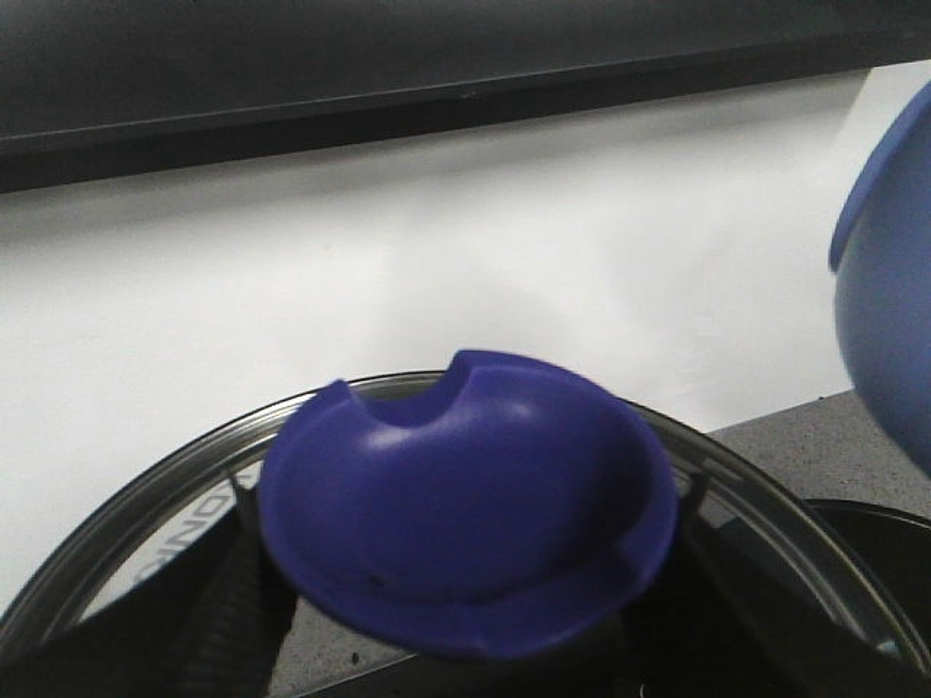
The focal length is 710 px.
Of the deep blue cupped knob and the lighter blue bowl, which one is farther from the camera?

the lighter blue bowl

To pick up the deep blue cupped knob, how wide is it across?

54 mm

